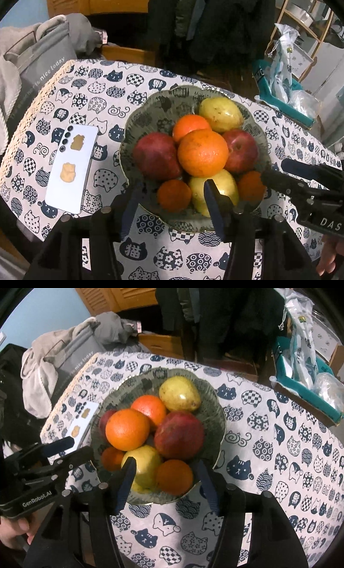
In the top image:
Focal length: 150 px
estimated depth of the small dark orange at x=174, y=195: 6.7 in.
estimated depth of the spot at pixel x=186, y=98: 11.5 in.
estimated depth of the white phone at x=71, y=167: 7.7 in.
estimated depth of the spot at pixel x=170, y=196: 6.6 in.
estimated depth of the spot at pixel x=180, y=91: 11.5 in.
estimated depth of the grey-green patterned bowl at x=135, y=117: 9.0 in.
